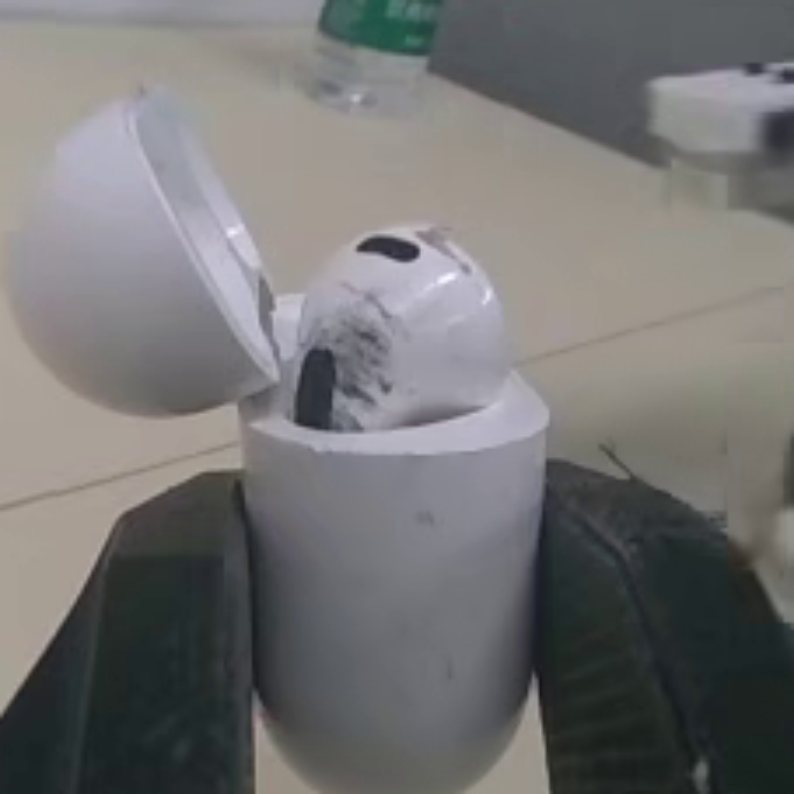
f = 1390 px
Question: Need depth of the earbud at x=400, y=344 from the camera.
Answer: About 3.3 inches from the camera.

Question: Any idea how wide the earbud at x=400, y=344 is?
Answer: Roughly 0.5 inches.

